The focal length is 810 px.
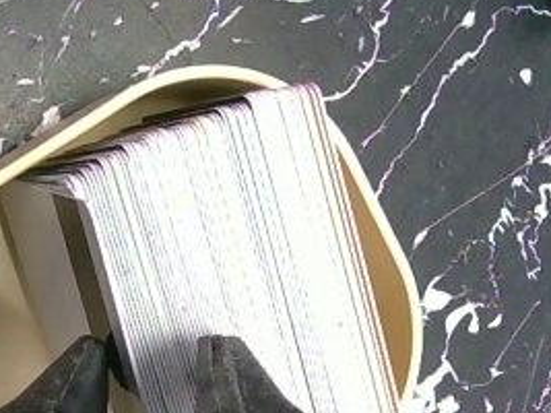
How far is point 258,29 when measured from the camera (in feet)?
0.712

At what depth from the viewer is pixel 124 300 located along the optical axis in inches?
5.59

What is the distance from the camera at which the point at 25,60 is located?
0.624 ft

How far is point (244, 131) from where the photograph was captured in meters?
0.152

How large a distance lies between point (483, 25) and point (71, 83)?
0.125 meters

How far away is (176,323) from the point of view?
0.481 ft

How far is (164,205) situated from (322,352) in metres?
0.044

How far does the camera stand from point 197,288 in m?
0.148

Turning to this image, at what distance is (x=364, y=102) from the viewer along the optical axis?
232 mm

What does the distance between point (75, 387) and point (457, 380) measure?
0.167m

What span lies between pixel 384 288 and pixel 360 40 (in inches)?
2.98

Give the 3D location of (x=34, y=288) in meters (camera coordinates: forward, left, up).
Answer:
(0.182, 0.056, -0.019)

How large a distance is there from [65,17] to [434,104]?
4.29 inches

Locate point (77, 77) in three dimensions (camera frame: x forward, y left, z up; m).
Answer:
(0.196, 0.048, 0.031)

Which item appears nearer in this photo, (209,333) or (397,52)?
(209,333)

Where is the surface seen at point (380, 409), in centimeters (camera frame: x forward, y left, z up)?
(16.7, -2.1, -4.2)

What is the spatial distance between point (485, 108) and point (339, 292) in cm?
11.3

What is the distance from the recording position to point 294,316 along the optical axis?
15.7cm

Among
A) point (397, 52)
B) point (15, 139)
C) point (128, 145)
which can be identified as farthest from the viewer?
point (397, 52)

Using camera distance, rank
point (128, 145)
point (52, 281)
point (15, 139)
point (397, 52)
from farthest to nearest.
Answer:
point (397, 52) > point (15, 139) > point (52, 281) > point (128, 145)

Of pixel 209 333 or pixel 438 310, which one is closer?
pixel 209 333

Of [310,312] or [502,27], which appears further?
[502,27]

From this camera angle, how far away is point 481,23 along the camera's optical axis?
0.249m
